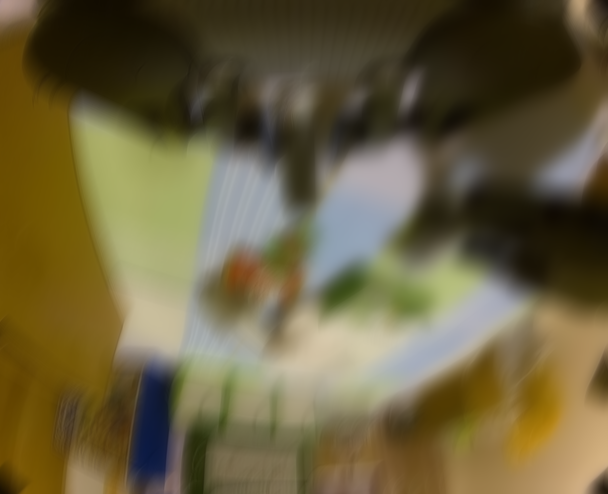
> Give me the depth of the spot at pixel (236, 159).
The depth is 174 millimeters.
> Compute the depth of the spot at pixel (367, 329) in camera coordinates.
Roughly 273 millimeters.
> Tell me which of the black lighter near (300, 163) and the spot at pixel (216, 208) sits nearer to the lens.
The closer one is the black lighter near (300, 163).
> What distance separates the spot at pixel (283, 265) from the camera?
Roughly 220 millimeters.
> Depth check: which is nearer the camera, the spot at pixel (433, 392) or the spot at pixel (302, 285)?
I'd say the spot at pixel (302, 285).
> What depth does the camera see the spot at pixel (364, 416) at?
Depth: 487 millimeters.
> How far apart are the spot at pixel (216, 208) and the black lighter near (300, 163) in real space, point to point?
That's roughly 85 millimeters.
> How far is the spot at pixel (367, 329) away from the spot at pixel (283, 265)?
Somewhere around 120 millimeters.
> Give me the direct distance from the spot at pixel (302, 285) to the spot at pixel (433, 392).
The distance is about 1263 millimeters.
